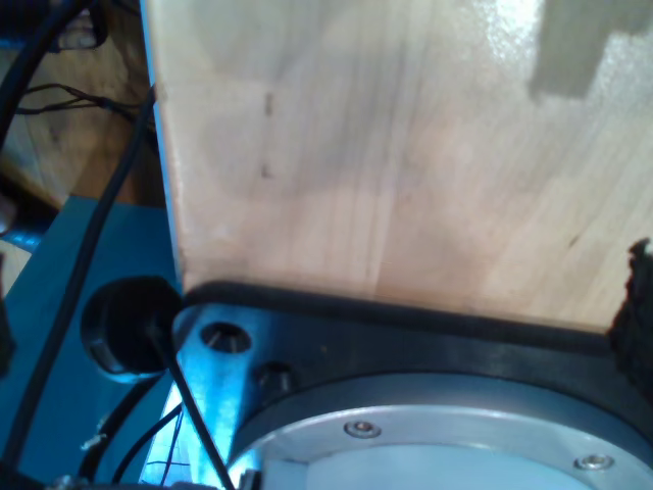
**Question:** From this vantage point, how far off is the spot at pixel 309,417 (cm)?
**Answer:** 14.1

**Question:** From this vantage point, how far off is the spot at pixel 336,374 (cm)?
**Answer:** 14.6

**Question:** From this vantage point, how far off is the spot at pixel 596,54 (cm)?
**Answer:** 9.5

